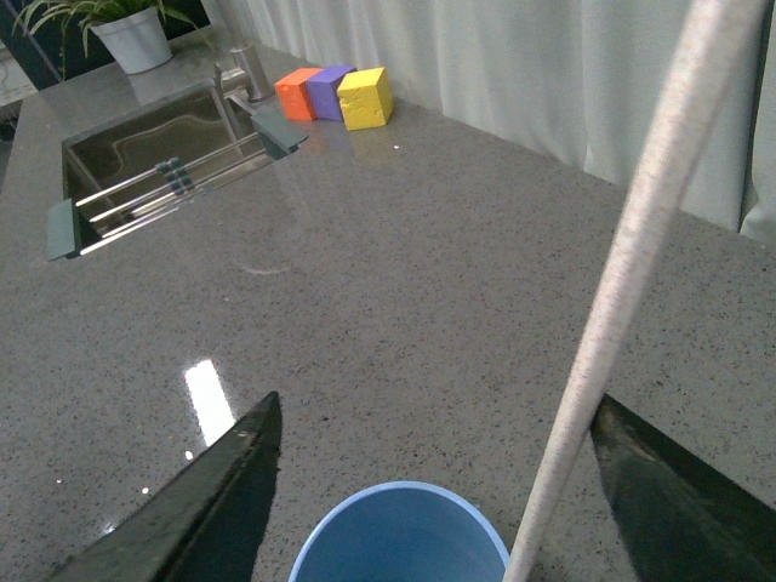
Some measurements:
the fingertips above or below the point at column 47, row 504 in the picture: above
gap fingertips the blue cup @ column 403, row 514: 118 millimeters
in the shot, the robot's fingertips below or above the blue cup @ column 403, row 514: above
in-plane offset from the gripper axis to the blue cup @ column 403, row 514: 2 millimeters left, 107 millimeters down
